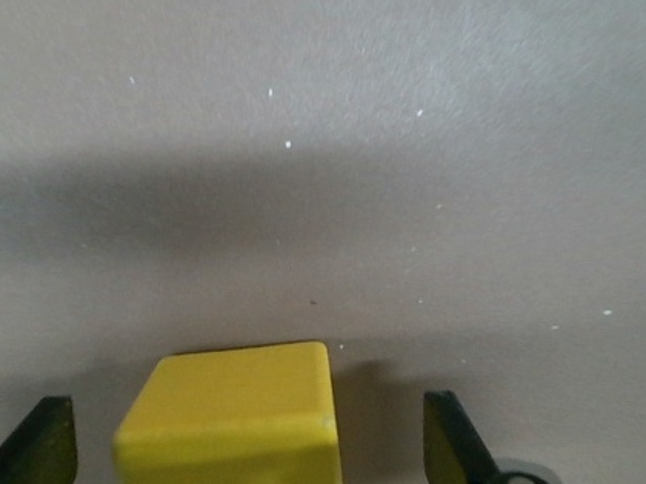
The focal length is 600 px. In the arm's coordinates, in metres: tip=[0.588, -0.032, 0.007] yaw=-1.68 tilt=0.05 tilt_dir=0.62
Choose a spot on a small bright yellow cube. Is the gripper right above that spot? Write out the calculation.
Small bright yellow cube: pixel (231, 454)
Where the gripper would land: (250, 410)
Offset right in the picture ≈ -0.002 m
Offset up in the picture ≈ 0.005 m (measured in the arm's xy plane; from this camera angle, the point appears below the landing spot)
Picture right, in the arm's axes = (cos(yaw), sin(yaw)) = (cos(-1.68), sin(-1.68)) = (-0.109, -0.994)
Picture up, in the arm's axes = (-sin(yaw), cos(yaw)) = (0.994, -0.109)
Move = offset right × picture right + offset up × picture up = -0.002 × (-0.109, -0.994) + 0.005 × (0.994, -0.109) = (0.005, 0.001) m
Goal = tip + move = (0.588, -0.032) + (0.005, 0.001) = (0.593, -0.031) m
Length of the move = √(0.005² + 0.001²) = 0.005 m
Lined up (within 0.02 m)? 0.005 < 0.02, so yes
